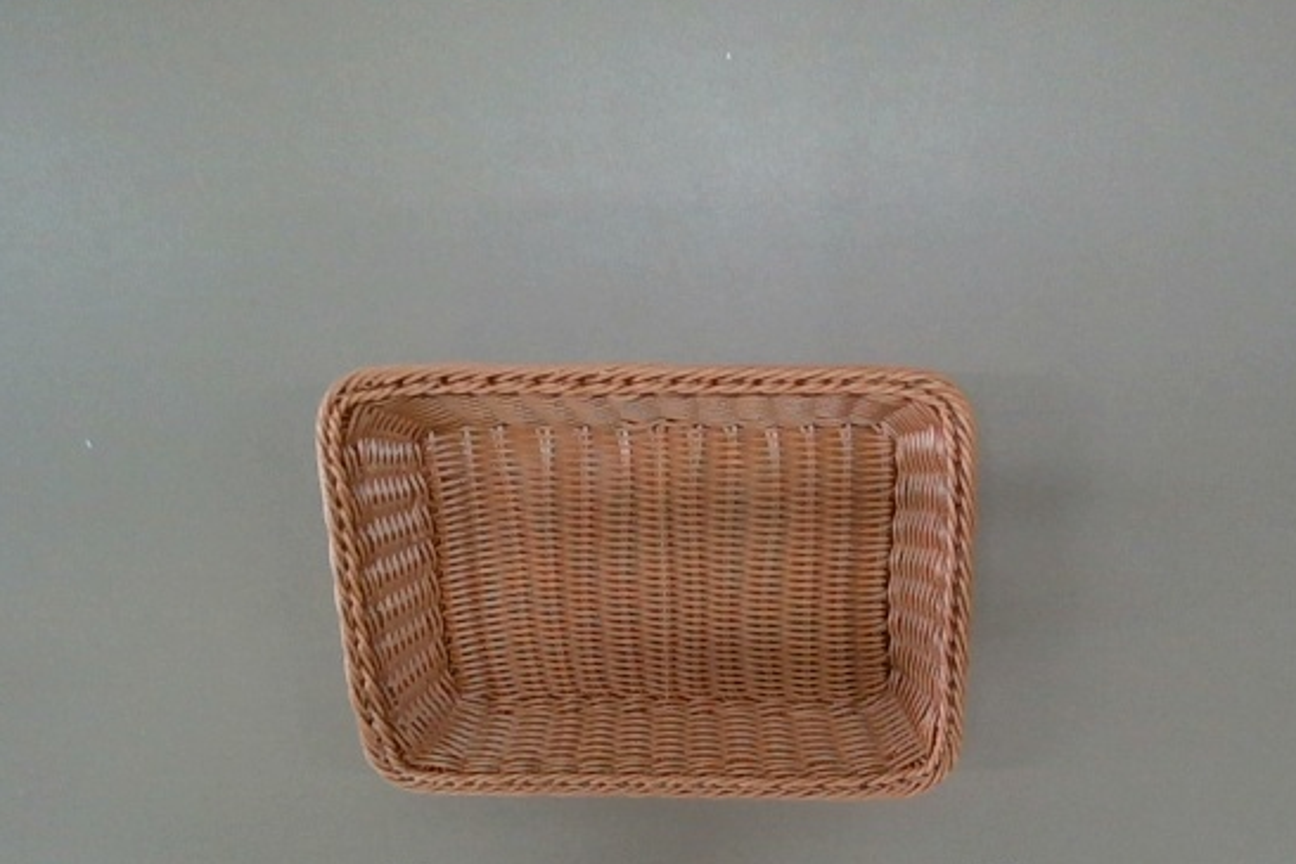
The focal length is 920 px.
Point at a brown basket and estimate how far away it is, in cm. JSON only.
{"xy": [683, 581], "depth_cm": 55.3}
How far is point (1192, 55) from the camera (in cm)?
47.8
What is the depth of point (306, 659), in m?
0.571
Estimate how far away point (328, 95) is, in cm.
48.9
